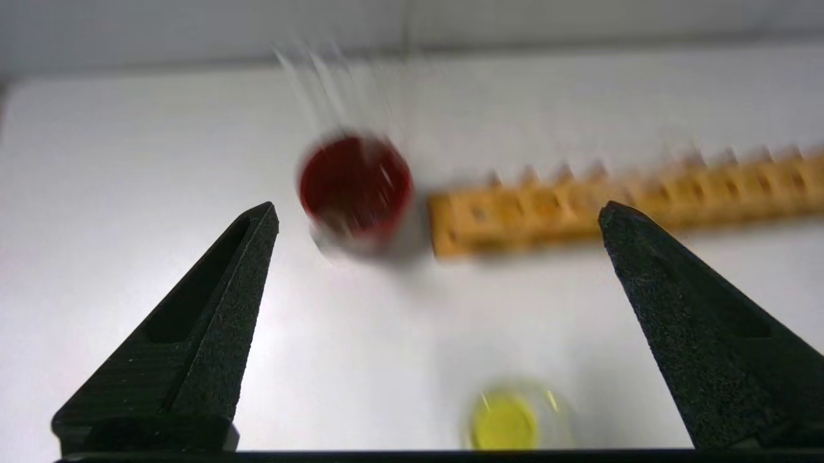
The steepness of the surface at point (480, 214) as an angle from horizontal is 3°.
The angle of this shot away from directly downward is 16°.
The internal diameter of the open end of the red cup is 7 centimeters.
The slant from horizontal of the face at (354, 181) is 59°.
